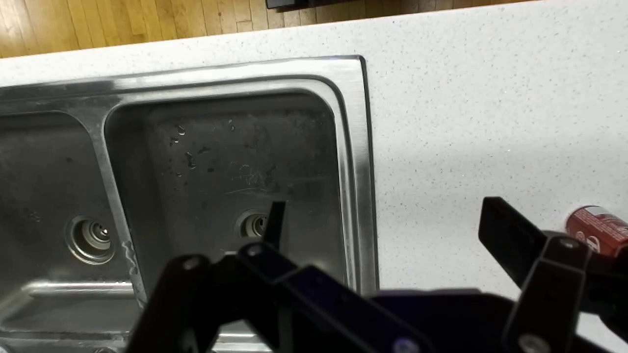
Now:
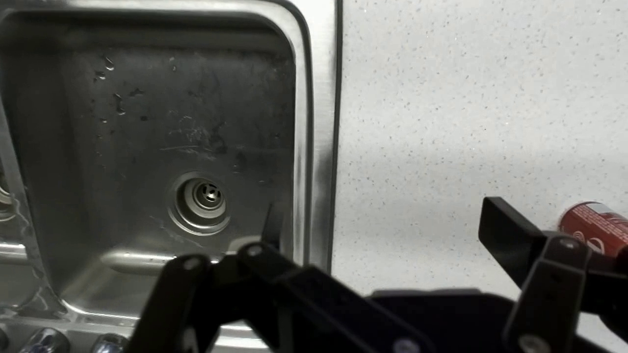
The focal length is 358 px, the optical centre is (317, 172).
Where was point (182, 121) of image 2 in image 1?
[241, 169]
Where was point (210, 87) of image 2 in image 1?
[262, 140]
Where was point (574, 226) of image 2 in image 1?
[576, 227]
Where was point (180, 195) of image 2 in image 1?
[243, 229]
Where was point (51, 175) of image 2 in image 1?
[146, 224]
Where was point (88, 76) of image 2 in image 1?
[166, 141]
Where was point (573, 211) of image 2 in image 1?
[574, 214]
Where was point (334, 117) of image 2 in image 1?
[369, 159]
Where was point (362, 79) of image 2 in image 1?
[388, 129]
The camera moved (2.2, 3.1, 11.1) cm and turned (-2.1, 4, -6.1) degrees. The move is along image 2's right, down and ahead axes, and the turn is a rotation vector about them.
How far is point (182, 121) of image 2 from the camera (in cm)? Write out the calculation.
Match in image 1: (241, 169)
Lens distortion: small
Without the rotation = (241, 169) rotated by (2.1, -4, 6.1) degrees = (216, 146)
Parallax in x = 216 − 182 = 34 px
Pixels from centre = 216 − 317 = -101 px
Depth = (focal length × move right − pixels from centre × move ahead) ÷ parallax = (358 × 2.2 − (-101) × 11.1) ÷ 34 = (787.6 − (-1121.1)) ÷ 34 = 1908.7 ÷ 34 = 56.1 cm
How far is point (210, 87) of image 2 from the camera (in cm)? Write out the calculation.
Match in image 1: (262, 140)
Lens distortion: small
Without the rotation = (262, 140) rotated by (2.1, -4, 6.1) degrees = (240, 119)
Parallax in y = 119 − 87 = 32 px
Pixels from centre = 119 − 172 = -53 px
Depth = (focal length × move down − pixels from centre × move ahead) ÷ parallax = (358 × 3.1 − (-53) × 11.1) ÷ 32 = (1109.8 − (-588.3)) ÷ 32 = 1698.1 ÷ 32 = 53.1 cm
